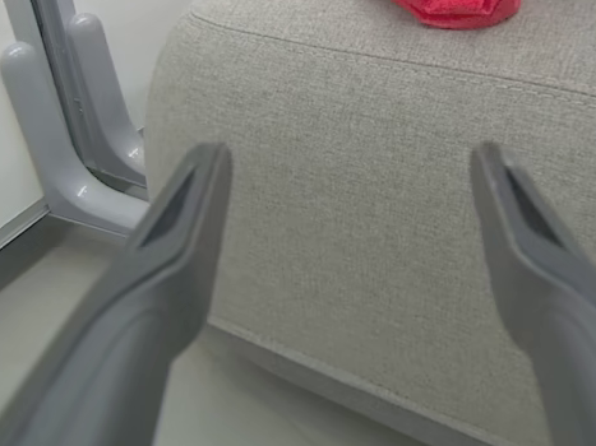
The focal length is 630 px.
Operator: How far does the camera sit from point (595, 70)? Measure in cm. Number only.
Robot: 25.8
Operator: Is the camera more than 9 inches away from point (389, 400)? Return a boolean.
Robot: True
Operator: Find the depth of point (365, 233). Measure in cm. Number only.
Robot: 33.4
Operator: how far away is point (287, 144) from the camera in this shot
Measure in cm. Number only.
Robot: 33.7
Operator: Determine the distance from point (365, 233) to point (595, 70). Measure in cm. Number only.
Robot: 14.2
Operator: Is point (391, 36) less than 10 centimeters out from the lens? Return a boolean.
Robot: False
